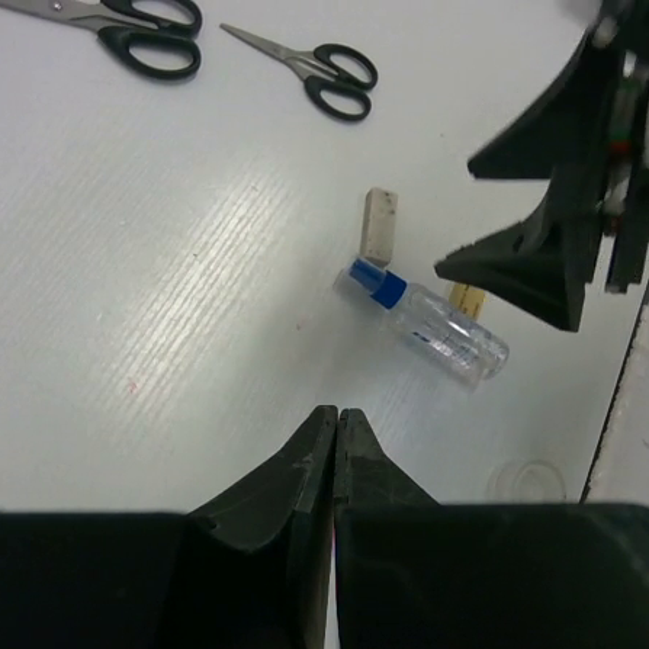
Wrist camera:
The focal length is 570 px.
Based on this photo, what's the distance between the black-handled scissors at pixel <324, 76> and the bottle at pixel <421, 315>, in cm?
Looks like 18.8 cm.

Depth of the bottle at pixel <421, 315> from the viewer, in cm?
I'd say 41.2 cm.

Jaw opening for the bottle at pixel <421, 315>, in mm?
Looks like 39 mm.

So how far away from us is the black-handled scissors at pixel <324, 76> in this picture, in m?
About 0.410 m from the camera.

